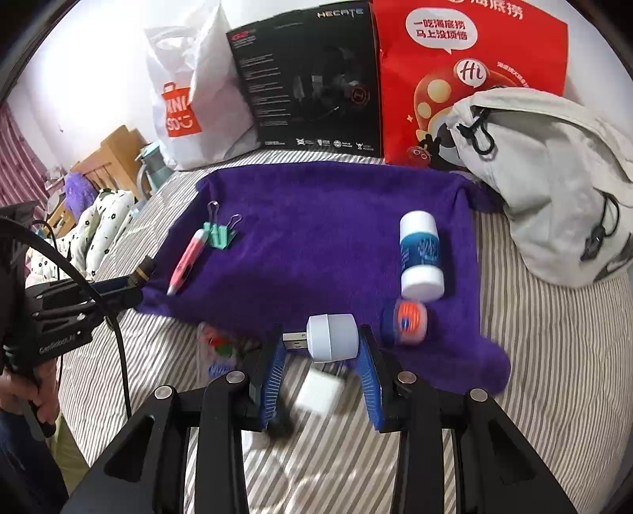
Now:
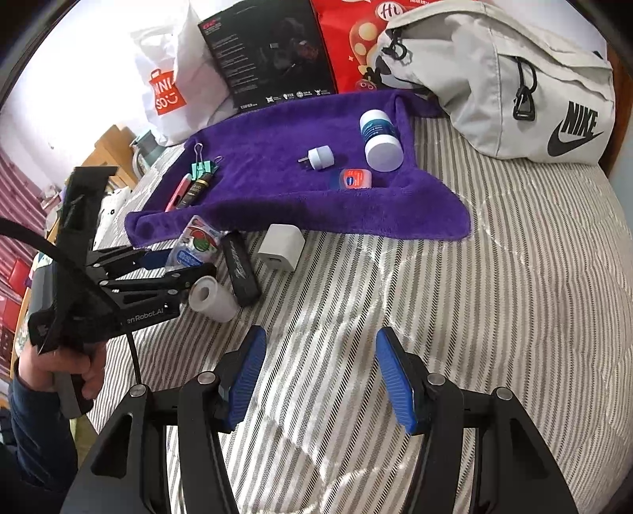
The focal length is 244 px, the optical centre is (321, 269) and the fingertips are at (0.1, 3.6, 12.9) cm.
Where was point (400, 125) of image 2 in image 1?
[455, 232]
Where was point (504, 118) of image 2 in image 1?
[569, 254]
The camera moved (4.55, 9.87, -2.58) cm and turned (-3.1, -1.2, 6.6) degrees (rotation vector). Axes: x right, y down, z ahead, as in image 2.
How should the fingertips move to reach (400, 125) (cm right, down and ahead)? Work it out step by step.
Match in image 1: (455, 232)
Lens distortion: too large to triangulate
Depth by eye ≈ 21.0 cm
Right of the camera ≈ 8.1 cm
Down from the camera ≈ -14.8 cm
From the fingertips = (right, down, depth) - fingertips = (8.1, -14.8, 21.0) - (0.1, 3.6, 12.9) = (8.0, -18.4, 8.1) cm
Between the fingers? no
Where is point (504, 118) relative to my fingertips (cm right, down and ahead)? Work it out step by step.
Match in image 1: (569, 254)
Lens distortion: too large to triangulate
Depth by eye ≈ 15.1 cm
Right of the camera ≈ 17.7 cm
Down from the camera ≈ -14.6 cm
From the fingertips = (right, down, depth) - fingertips = (17.7, -14.6, 15.1) - (0.1, 3.6, 12.9) = (17.6, -18.2, 2.2) cm
Between the fingers? no
